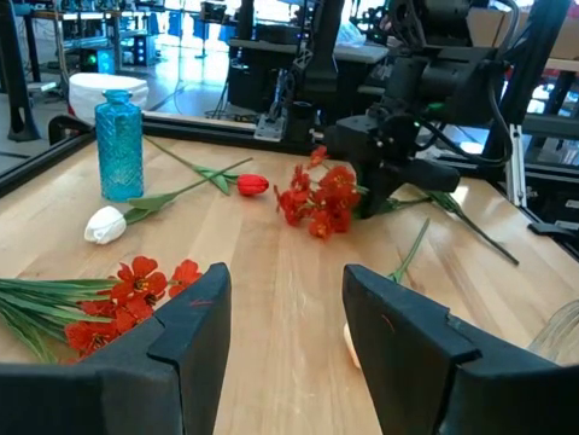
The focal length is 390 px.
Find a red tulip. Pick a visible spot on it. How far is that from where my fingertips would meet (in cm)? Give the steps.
Where the fingertips would meet: pixel (289, 289), depth ≈ 11.0 cm
Red tulip: pixel (251, 183), depth ≈ 55.9 cm
Ahead = object depth - fingertip depth = 55.9 - 11.0 = 44.9 cm
Right of the fingertips ≈ -1.2 cm
Down from the fingertips ≈ -7.4 cm
Straight-line distance = √(ahead² + right² + down²) = √(44.9² + (-1.2)² + (-7.4)²) = 45.5 cm
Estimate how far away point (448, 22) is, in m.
0.429
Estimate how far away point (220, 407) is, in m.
0.262
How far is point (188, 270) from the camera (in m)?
0.340
